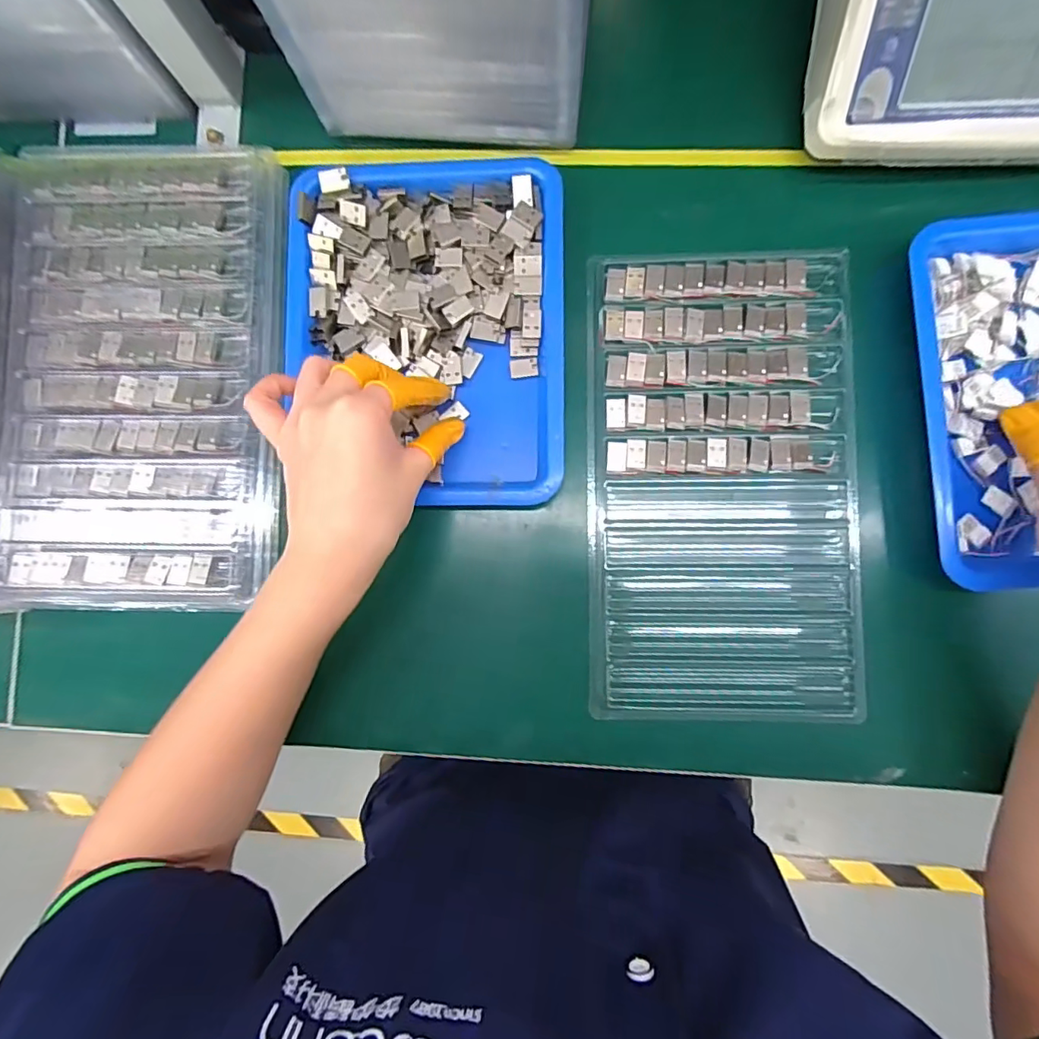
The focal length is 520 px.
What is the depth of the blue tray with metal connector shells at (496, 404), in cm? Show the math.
Edge pixels: (423, 162), (423, 507)
Real size ≈ 21.9 cm
Size in the image = 507 - 162 = 345 px
Distance from the camera = focal length × real size / size in the image = 520 × 21.9 / 345 = 33.0 cm
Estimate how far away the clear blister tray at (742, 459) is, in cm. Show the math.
Edge pixels: (721, 254), (727, 720)
Real size ≈ 29.3 cm
Size in the image = √((727 - 721)² + (720 - 254)²) = 466 px
Distance from the camera = focal length × real size / size in the image = 520 × 29.3 / 466 = 32.7 cm
